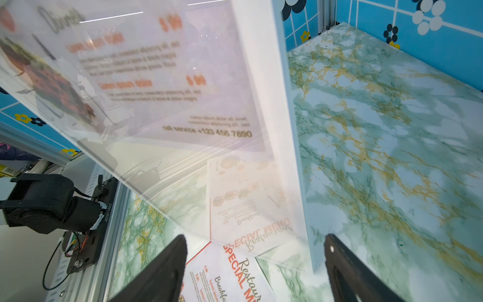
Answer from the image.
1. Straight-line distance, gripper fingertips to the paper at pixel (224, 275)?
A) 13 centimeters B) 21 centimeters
B) 21 centimeters
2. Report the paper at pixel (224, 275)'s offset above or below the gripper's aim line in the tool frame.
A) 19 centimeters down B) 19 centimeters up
A) 19 centimeters down
